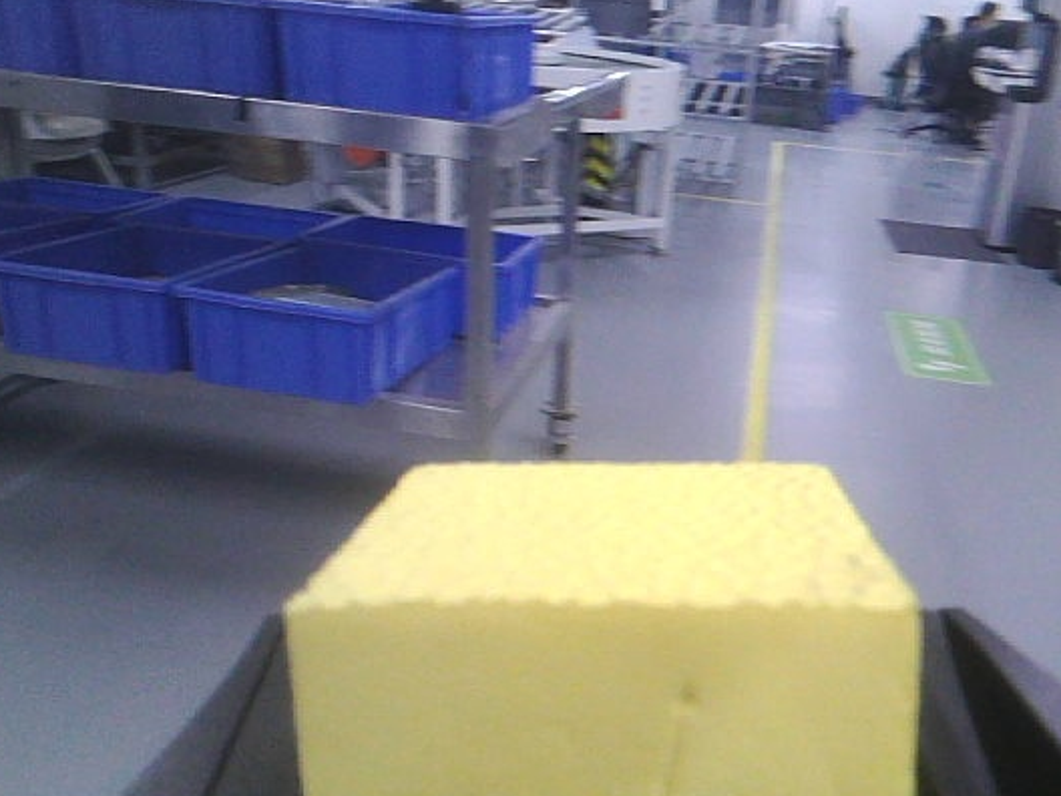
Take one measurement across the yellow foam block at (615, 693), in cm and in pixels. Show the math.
True size ≈ 4.9 cm
Edge pixels: (292, 693), (919, 693)
Size in the image = 919 - 292 = 627 px
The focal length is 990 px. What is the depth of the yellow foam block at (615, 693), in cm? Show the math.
Depth = focal length · true size / size in the image = 990 · 4.9 / 627 = 7.7 cm
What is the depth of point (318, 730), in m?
0.08
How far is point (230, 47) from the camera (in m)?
1.64
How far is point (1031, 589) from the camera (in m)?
2.28
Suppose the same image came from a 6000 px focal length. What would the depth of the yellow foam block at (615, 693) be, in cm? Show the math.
Depth = focal length · true size / size in the image = 6000 · 4.9 / 627 = 46.9 cm
